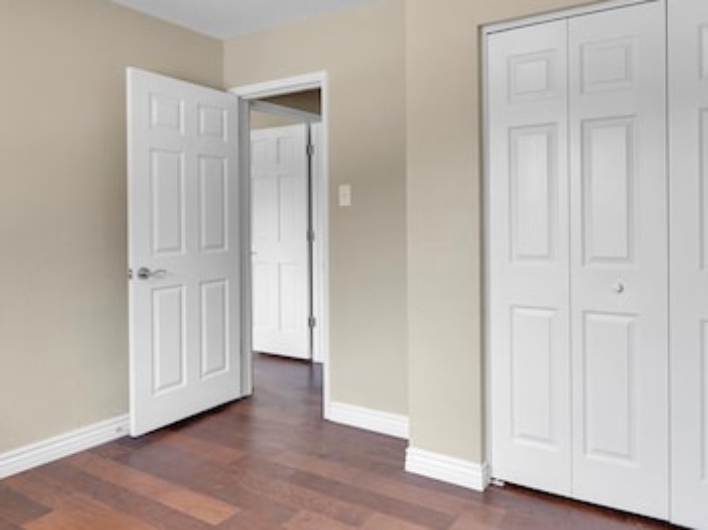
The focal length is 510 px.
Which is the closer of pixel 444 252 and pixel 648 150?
pixel 648 150

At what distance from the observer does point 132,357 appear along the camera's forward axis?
3.01 m

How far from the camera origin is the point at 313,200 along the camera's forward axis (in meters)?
4.33

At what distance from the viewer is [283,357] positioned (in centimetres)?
469

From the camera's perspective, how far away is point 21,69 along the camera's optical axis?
2709 mm

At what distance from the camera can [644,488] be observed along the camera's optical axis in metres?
1.88

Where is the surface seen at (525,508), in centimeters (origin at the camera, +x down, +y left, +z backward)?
(98, -71, -208)

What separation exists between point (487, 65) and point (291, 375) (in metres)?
2.84

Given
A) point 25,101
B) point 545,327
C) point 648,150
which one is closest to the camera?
point 648,150

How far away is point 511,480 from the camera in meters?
2.22

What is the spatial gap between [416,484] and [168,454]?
1310 millimetres

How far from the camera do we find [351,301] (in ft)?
10.1

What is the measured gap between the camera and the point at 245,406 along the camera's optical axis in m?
3.52

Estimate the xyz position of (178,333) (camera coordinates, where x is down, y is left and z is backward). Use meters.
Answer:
(0.37, 0.96, -3.20)

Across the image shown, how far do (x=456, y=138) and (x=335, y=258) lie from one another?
120 centimetres

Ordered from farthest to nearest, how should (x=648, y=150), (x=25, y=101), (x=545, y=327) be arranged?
(x=25, y=101)
(x=545, y=327)
(x=648, y=150)

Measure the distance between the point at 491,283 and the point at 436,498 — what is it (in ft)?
3.07

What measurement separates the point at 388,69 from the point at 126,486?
239cm

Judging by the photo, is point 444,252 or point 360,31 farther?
point 360,31

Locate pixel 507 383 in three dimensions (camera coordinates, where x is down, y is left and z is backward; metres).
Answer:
(0.51, -0.68, -2.20)

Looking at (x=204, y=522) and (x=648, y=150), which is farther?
(x=204, y=522)

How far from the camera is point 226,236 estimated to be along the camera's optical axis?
136 inches

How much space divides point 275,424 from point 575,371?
183cm
